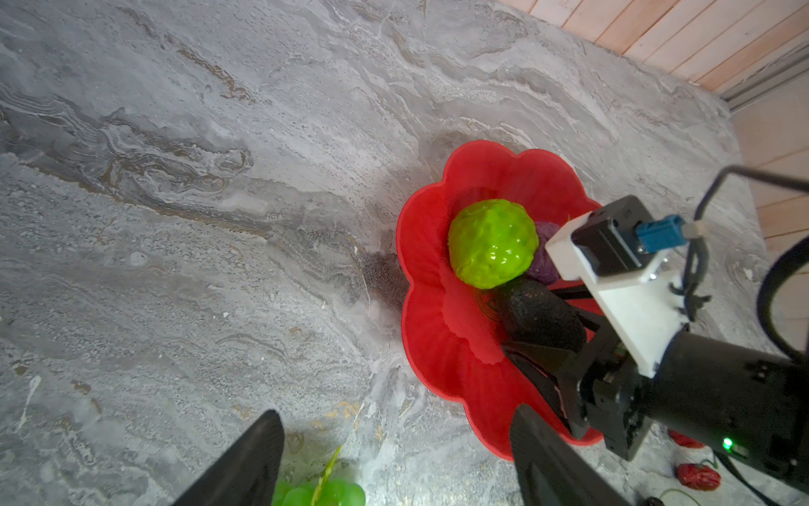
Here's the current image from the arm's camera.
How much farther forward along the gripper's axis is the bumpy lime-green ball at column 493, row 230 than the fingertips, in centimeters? 14.6 centimeters
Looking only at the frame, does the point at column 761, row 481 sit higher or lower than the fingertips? lower
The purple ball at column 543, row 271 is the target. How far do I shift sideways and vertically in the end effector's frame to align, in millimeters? 136 millimeters right / 36 millimeters down
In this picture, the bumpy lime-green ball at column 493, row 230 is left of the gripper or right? right
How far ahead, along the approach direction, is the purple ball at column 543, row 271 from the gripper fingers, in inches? 6.4 inches
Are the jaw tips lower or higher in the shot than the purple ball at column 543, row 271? lower
